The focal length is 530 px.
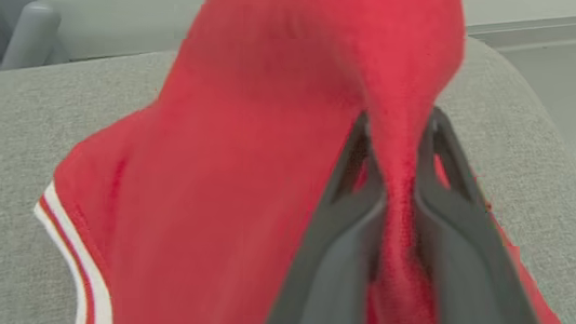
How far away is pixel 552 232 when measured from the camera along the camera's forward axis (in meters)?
0.293

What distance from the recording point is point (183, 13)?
24.66 inches

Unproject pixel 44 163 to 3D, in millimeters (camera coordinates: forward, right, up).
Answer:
(314, -129, 1)

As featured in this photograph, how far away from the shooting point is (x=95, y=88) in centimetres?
35.1

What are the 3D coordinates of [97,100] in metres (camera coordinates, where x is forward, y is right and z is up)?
(0.342, -0.113, 0.038)

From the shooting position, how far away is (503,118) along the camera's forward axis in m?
0.346

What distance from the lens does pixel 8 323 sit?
0.268 meters

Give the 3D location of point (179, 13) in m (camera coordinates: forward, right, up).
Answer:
(0.626, -0.124, 0.172)

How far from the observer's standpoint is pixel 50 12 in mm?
599

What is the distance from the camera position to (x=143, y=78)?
1.177 ft

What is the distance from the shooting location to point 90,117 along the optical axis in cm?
33.2

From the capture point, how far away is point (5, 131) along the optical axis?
32.9cm
